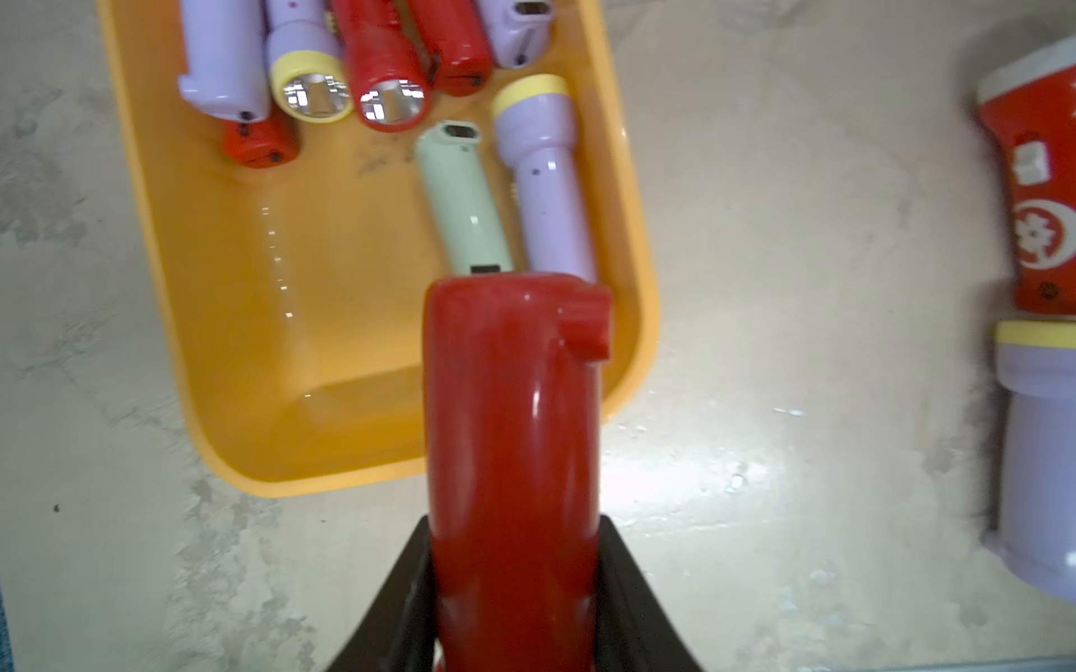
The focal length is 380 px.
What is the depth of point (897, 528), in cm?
21.1
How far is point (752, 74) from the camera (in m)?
0.219
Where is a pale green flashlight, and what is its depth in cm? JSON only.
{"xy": [465, 203], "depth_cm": 20.3}
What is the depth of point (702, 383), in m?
0.226
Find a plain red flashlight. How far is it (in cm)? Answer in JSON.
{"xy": [511, 435], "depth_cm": 6.0}
